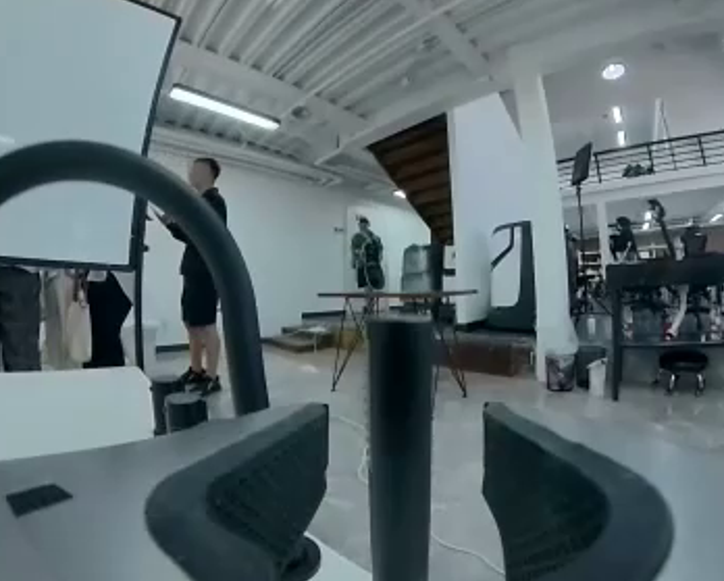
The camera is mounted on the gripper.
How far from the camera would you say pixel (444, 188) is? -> 14 ft
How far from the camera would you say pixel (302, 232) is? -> 16 ft
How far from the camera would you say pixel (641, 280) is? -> 5 ft
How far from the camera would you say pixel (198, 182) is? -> 7 ft
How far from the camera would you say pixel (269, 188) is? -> 15 ft
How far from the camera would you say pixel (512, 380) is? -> 8 ft
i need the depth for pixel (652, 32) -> 4 ft
